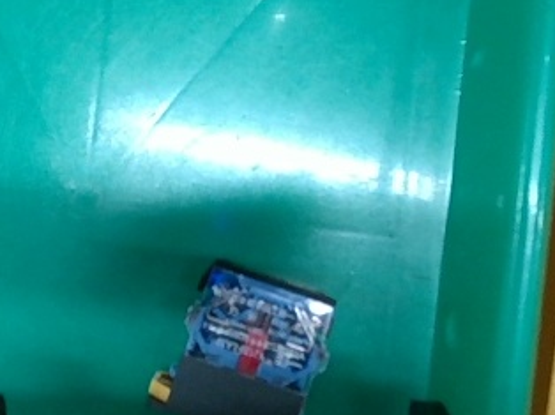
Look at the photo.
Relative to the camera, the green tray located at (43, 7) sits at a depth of 20 centimetres.
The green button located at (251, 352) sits 18 centimetres from the camera.
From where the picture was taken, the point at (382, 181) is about 20 centimetres away.
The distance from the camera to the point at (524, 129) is 19 centimetres.
